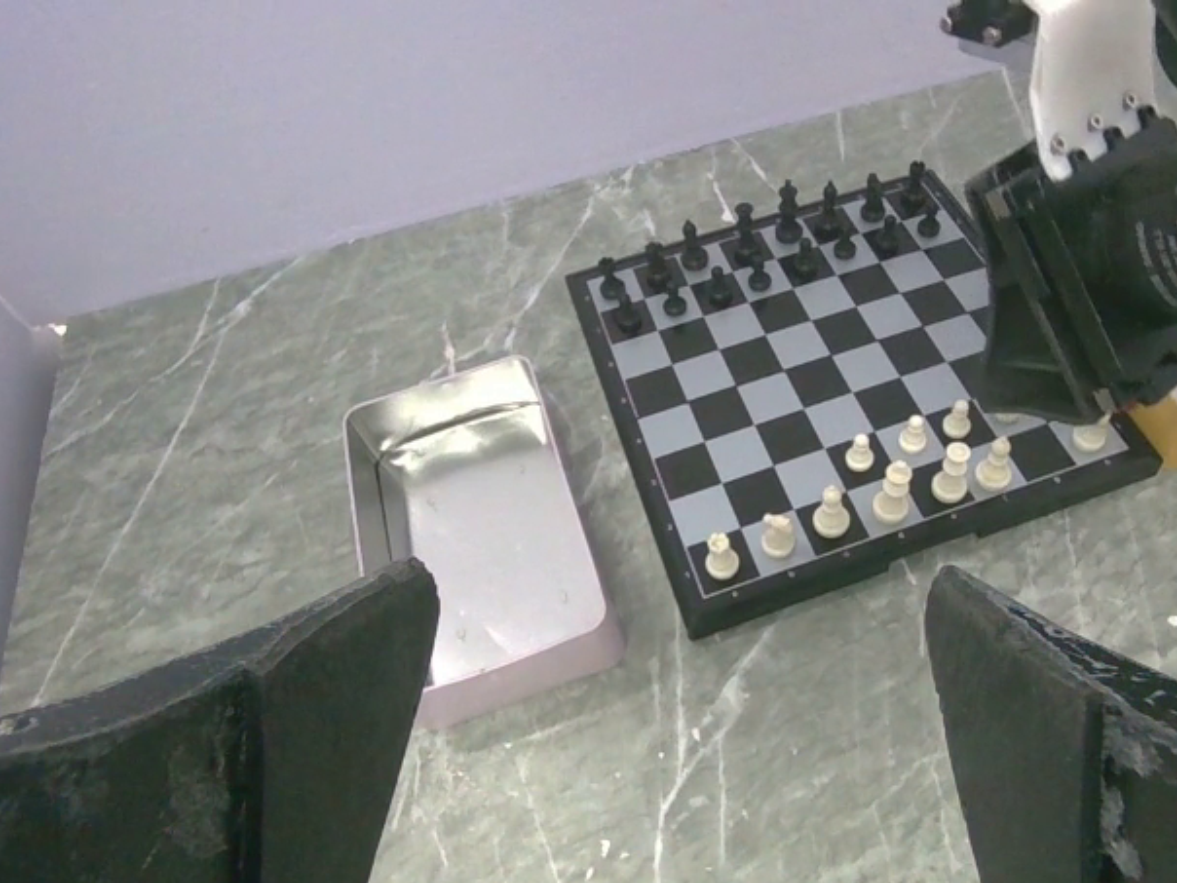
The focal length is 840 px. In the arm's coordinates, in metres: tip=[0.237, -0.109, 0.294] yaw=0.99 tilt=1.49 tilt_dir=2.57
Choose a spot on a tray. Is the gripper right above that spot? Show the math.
Tray: at (458, 492)
Going straight down, the gripper lands at: (743, 866)
Error right in the picture ~ -0.173 m
Error up in the picture ~ 0.211 m
Picture right, in the arm's axes = (cos(yaw), sin(yaw)) = (cos(0.99), sin(0.99)) = (0.549, 0.836)
Picture up, in the arm's axes = (-sin(yaw), cos(yaw)) = (-0.836, 0.549)
Move = error right * picture right + error up * picture up = -0.173 * (0.549, 0.836) + 0.211 * (-0.836, 0.549) = (-0.271, -0.029) m
Target = tip + move = (0.237, -0.109) + (-0.271, -0.029) = (-0.034, -0.138) m
Distance to move = sqrt((-0.271)**2 + (-0.029)**2) = 0.273 m
Lined up (within 0.02 m)? 0.273 >= 0.02, so no
